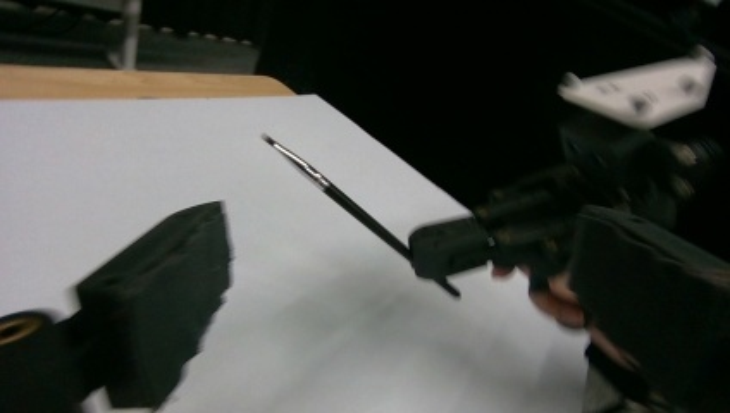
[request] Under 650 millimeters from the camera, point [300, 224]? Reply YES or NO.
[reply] YES.
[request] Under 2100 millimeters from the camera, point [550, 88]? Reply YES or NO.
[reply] YES.
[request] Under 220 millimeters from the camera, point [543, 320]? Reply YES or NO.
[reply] NO.
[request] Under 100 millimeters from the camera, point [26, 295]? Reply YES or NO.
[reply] NO.
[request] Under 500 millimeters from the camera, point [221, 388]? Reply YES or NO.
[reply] YES.
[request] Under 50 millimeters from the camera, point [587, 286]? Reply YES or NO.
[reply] NO.
